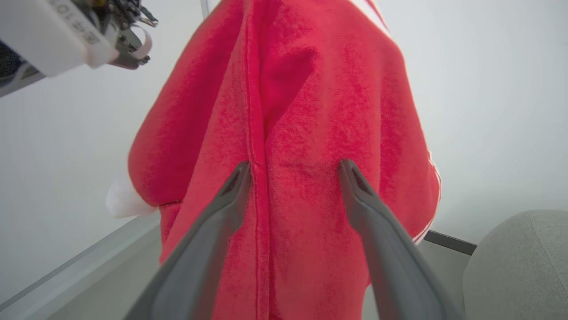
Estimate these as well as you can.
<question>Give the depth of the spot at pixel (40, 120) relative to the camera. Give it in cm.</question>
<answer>45.6 cm.</answer>
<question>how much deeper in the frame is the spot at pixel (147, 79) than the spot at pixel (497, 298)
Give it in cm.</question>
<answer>41.5 cm.</answer>
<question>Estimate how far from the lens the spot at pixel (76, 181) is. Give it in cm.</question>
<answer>55.4 cm.</answer>
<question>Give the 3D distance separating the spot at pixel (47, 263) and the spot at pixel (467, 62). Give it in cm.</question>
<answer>111.0 cm.</answer>
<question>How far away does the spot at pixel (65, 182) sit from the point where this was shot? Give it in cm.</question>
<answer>52.4 cm.</answer>
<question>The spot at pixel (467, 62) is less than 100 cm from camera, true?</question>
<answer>Yes.</answer>
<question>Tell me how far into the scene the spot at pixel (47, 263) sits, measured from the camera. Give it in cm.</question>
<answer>49.5 cm.</answer>
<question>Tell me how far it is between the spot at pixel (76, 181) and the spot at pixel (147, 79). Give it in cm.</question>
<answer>43.8 cm.</answer>
